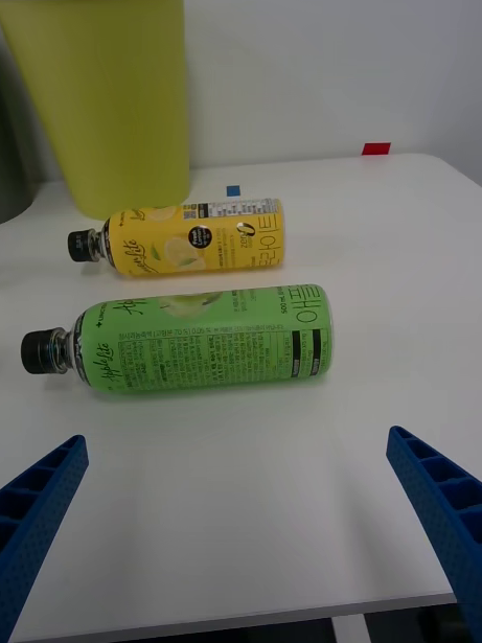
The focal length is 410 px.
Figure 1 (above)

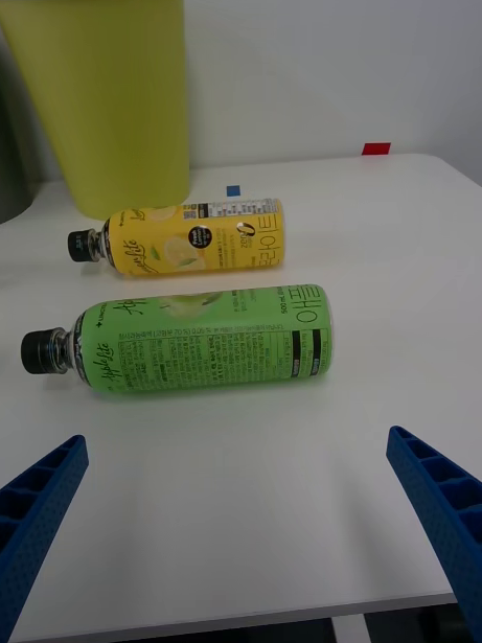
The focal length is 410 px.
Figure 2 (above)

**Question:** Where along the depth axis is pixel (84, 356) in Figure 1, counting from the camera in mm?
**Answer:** 254 mm

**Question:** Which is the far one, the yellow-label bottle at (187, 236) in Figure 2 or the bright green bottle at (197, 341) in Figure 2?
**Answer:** the yellow-label bottle

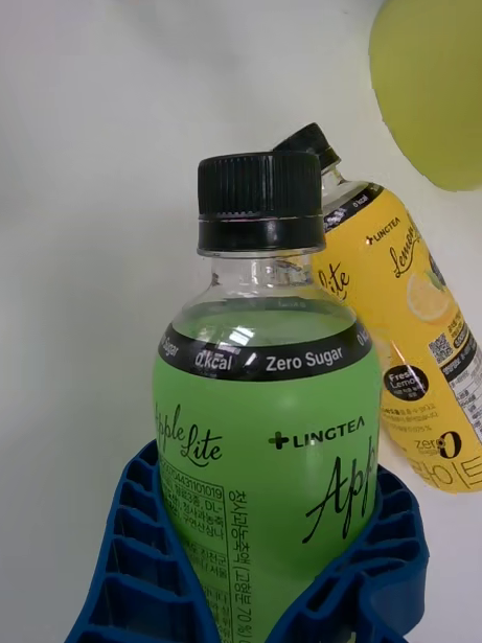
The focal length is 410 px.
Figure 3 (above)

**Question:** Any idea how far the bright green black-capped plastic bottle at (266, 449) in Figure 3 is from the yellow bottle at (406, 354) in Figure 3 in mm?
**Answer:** 98 mm

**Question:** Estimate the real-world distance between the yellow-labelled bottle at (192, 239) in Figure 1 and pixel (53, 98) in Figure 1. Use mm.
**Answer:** 224 mm

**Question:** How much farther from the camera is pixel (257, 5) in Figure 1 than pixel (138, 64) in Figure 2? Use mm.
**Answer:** 122 mm

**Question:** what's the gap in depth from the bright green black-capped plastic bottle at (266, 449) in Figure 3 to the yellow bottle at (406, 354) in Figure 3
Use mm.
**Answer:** 64 mm

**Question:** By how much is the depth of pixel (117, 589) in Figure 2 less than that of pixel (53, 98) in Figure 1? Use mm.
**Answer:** 227 mm

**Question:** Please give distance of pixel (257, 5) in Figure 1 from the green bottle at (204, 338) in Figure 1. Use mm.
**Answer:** 507 mm

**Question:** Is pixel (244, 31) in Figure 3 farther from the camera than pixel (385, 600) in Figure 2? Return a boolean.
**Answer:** true

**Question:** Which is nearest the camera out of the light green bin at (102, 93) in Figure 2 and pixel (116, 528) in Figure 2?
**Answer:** pixel (116, 528) in Figure 2

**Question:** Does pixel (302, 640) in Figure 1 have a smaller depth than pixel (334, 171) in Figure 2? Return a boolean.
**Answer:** true

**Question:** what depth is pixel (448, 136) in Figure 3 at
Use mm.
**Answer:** 268 mm

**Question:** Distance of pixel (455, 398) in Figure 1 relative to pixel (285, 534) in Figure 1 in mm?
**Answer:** 149 mm

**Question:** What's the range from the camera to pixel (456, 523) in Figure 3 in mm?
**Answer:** 281 mm

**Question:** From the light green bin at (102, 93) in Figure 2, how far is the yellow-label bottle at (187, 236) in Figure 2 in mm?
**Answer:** 187 mm

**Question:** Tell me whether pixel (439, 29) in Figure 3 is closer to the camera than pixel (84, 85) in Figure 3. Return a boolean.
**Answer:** false

